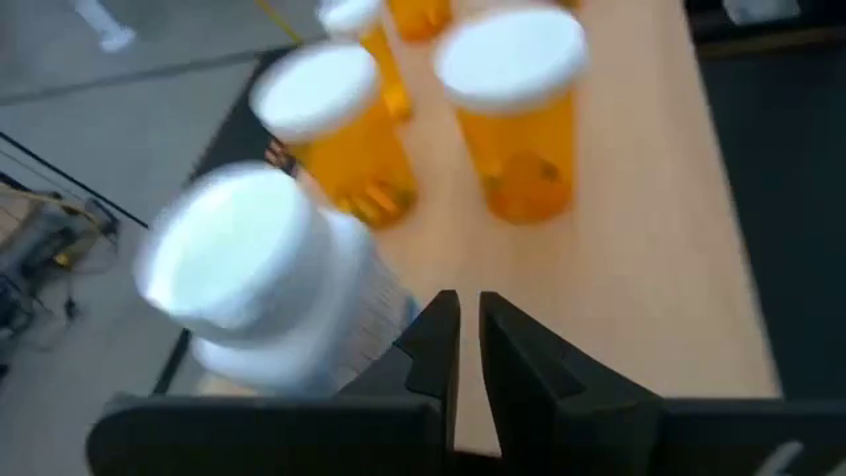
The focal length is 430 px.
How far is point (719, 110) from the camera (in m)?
0.350
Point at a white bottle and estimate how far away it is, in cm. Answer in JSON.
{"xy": [262, 271], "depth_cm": 7.9}
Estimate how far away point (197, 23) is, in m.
3.324
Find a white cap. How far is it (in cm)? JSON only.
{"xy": [512, 54], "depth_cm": 12.6}
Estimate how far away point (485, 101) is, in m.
0.123
